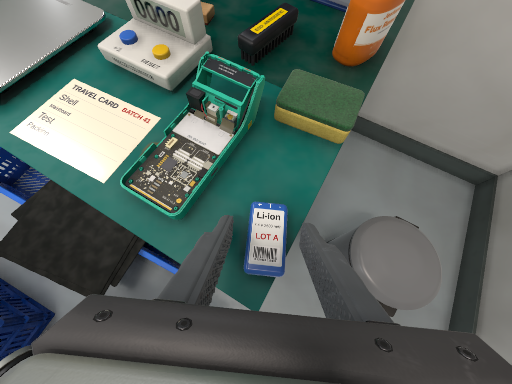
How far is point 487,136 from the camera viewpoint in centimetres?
90.5

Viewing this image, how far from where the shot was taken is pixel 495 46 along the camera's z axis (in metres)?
0.69

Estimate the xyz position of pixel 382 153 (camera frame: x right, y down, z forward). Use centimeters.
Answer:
(67.9, -20.7, 116.5)

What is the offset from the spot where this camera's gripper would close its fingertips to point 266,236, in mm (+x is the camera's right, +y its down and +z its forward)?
(0, 5, 1)

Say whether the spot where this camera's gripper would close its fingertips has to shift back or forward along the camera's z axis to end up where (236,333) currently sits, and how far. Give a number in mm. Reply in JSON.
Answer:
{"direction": "back", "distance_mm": 142}

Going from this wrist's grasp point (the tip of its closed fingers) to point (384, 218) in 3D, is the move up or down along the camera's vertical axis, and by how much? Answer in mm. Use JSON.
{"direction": "down", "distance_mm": 41}

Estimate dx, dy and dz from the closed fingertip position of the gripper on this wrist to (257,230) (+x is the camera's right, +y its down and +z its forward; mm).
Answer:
(-9, 0, 3)

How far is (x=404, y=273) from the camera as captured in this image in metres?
0.56

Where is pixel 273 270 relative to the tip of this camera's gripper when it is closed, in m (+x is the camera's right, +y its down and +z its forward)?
(0.006, 0.033, -0.011)

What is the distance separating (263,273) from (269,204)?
0.07m

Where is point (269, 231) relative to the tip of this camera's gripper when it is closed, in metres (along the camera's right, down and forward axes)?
(0.003, 0.001, 0.003)

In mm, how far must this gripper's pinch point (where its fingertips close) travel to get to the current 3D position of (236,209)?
47

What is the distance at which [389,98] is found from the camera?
983mm

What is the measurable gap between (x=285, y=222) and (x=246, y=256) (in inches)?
1.95

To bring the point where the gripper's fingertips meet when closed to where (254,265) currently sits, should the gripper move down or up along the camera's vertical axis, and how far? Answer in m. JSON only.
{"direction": "down", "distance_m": 0.029}

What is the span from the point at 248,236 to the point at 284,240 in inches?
1.35

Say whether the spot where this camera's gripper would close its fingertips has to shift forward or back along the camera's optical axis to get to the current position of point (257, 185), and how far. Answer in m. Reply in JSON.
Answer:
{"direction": "forward", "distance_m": 0.042}

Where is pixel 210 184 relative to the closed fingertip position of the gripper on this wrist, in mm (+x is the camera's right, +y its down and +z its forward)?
(-62, -45, 41)

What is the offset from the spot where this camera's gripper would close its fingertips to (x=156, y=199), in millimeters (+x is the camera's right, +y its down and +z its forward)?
(-113, -29, 19)

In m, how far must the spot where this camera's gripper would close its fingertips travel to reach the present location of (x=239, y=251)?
0.04
